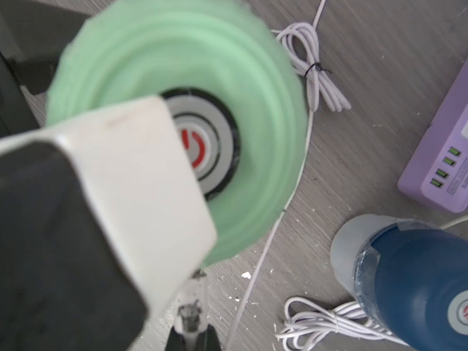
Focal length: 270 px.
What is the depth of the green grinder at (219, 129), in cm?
7.1
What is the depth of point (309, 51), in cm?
27.1
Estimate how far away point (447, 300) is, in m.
0.180
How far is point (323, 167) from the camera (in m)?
0.285
